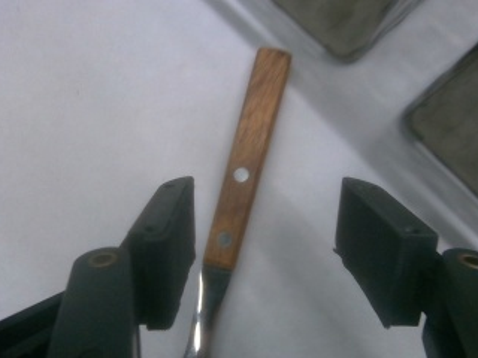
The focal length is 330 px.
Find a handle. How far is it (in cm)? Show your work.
Location: (271, 67)
Endpoints: (218, 267), (276, 50)
Size in the image = √((276 - 218)² + (267 - 50)²) = 225 px
Real size ≈ 9.7 cm
Depth = focal length · real size / size in the image = 330 · 9.7 / 225 = 14.2 cm
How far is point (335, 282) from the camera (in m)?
0.135
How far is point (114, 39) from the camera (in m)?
0.160
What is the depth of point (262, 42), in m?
0.157
